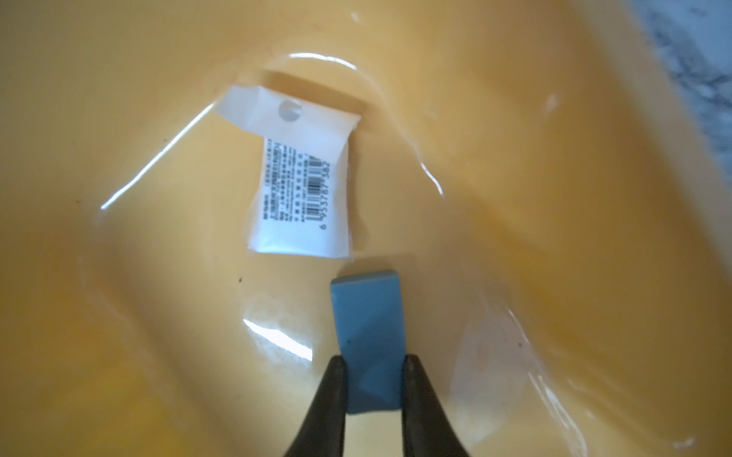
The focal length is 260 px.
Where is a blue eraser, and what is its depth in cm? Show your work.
Position in the image: (364, 296)
Edges: (340, 346), (405, 338)
Size in the image = √((405 - 340)² + (346 - 338)²) = 65 px
True size ≈ 2.3 cm
Distance from the camera = focal length · true size / size in the image = 260 · 2.3 / 65 = 9.2 cm
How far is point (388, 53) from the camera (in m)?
0.09
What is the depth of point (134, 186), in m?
0.09
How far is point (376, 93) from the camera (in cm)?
8.9
